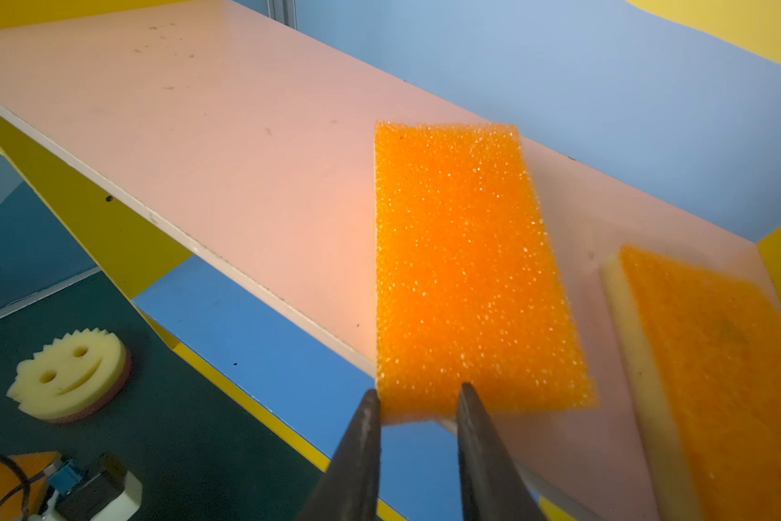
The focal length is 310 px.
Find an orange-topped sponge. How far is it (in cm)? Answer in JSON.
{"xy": [473, 312], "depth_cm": 11.1}
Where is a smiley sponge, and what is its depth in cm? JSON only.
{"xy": [73, 376], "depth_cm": 39.6}
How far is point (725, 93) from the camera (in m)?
0.246
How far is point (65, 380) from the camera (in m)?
0.392
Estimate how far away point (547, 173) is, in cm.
21.5
